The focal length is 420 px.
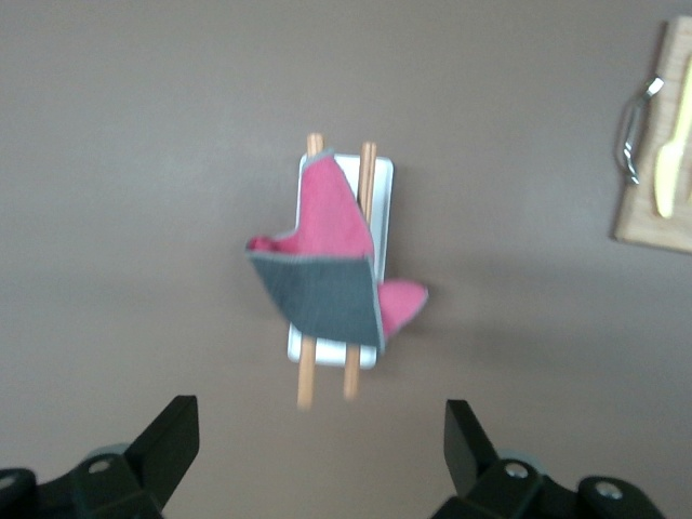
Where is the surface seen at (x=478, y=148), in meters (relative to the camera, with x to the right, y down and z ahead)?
(0.147, -0.131, 0.475)

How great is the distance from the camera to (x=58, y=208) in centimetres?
50.6

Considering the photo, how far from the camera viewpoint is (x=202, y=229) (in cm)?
50.1

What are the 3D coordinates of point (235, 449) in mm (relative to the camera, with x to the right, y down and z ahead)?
(-145, 235, 529)

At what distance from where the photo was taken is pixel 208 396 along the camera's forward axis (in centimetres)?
52.3

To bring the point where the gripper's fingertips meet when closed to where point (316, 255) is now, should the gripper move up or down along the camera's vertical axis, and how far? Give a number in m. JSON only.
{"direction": "up", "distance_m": 0.070}

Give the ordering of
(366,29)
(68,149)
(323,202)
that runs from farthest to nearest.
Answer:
(68,149) → (366,29) → (323,202)

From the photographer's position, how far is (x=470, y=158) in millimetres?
477

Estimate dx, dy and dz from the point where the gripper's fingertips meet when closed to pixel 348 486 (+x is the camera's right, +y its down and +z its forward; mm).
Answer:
(9, 218, 363)

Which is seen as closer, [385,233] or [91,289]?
[385,233]

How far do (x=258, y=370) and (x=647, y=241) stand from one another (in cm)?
47.3

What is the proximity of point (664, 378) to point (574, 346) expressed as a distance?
11.3cm

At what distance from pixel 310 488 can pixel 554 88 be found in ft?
1.836

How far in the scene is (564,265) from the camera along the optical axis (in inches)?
19.07

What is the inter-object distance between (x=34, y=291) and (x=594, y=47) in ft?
2.364

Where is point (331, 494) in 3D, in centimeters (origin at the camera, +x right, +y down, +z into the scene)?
(-2.3, 29.3, 52.9)

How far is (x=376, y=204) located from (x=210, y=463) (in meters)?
0.388

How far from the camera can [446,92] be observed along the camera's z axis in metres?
0.471

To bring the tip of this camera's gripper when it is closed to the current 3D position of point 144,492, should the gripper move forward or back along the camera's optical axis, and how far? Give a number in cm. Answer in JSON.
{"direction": "back", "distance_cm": 7.1}

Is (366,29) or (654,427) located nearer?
(366,29)

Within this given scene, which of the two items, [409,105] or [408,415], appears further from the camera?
[408,415]

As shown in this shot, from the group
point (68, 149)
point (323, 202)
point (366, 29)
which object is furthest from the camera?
point (68, 149)

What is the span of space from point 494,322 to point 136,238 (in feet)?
1.450

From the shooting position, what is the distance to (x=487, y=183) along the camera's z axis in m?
0.479

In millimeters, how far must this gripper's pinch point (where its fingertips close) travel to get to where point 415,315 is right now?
347

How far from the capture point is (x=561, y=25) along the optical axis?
0.457 meters

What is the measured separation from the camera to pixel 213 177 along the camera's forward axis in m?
0.494
